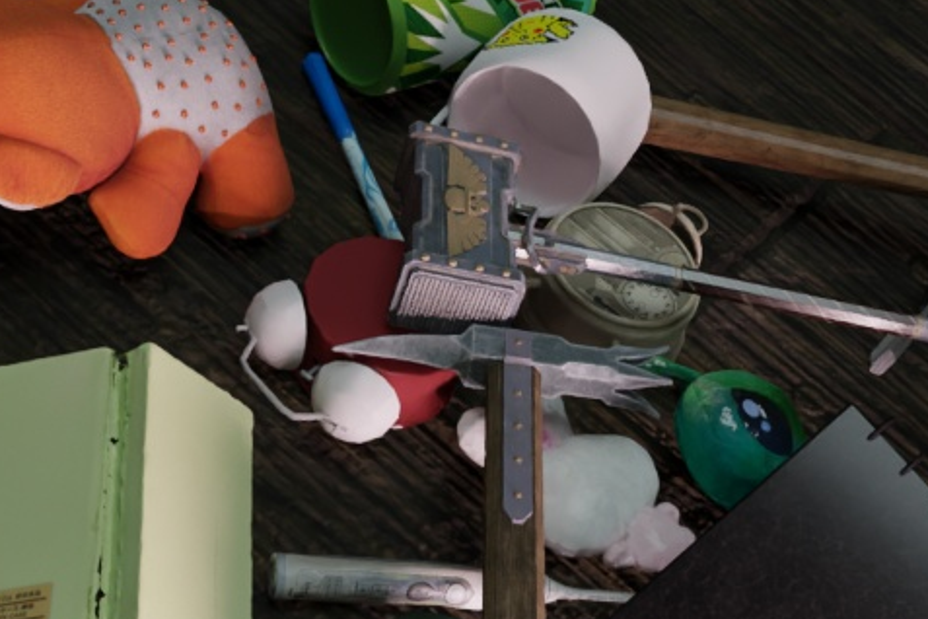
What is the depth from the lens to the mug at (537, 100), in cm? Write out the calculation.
Edges: (514, 192), (646, 73)
Physical size across the line of sight ≈ 9.2 cm
Size in the image = sqrt((646 - 514)^2 + (192 - 73)^2) = 178 px
Focal length ≈ 1790 px
Depth = focal length * physical size / size in the image = 1790 * 9.2 / 178 = 92.5 cm
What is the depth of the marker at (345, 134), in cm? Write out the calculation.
Edges: (307, 52), (391, 239)
Physical size across the line of sight ≈ 10.4 cm
Size in the image = sqrt((391 - 307)^2 + (239 - 52)^2) = 205 px
Depth = focal length * physical size / size in the image = 1790 * 10.4 / 205 = 90.8 cm
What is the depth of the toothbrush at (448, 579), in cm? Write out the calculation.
Edges: (270, 576), (631, 597)
Physical size across the line of sight ≈ 15.7 cm
Size in the image = sqrt((631 - 270)^2 + (597 - 576)^2) = 362 px
Depth = focal length * physical size / size in the image = 1790 * 15.7 / 362 = 77.6 cm
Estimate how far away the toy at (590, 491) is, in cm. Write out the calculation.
Edges: (482, 409), (631, 571)
Physical size across the line of sight ≈ 10.1 cm
Size in the image = sqrt((631 - 482)^2 + (571 - 409)^2) = 220 px
Depth = focal length * physical size / size in the image = 1790 * 10.1 / 220 = 82.2 cm
